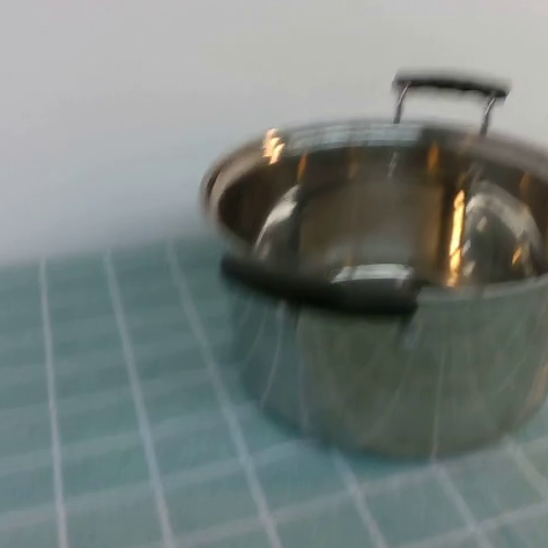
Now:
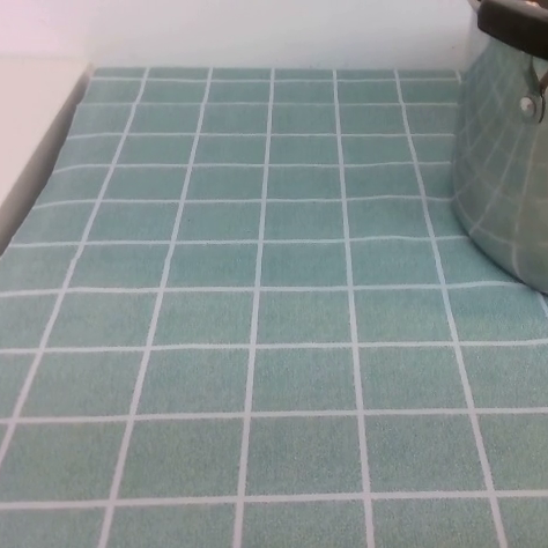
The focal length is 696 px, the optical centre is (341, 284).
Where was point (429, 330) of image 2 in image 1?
[240, 511]
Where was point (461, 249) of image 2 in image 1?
[258, 415]
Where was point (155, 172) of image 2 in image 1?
out of view
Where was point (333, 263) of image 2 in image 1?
[136, 460]
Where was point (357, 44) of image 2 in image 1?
[126, 221]
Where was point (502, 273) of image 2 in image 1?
[298, 433]
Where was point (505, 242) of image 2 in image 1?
[294, 409]
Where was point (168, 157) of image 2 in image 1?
out of view
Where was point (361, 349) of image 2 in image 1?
[177, 545]
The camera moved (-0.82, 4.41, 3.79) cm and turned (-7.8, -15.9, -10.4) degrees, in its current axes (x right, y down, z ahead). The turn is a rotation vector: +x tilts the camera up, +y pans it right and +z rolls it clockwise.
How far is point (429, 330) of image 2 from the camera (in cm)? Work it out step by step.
Match in image 1: (240, 511)
Lens distortion: small
With the camera's turn undone = (240, 511) rotated by (7.8, 15.9, 10.4) degrees = (404, 405)
Parallax in y = 405 - 330 = 75 px
Pixels from centre = 405 - 284 = 121 px
Depth = (focal length * move down - pixels from centre * move ahead) / parallax = (696 * 4.41 - 121 * 3.79) / 75 = (3069.36 - 458.59) / 75 = 2610.77 / 75 = 34.8 cm
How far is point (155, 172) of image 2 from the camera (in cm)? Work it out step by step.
Match in image 1: out of view, so can't triangulate
Estimated depth: about 46.1 cm
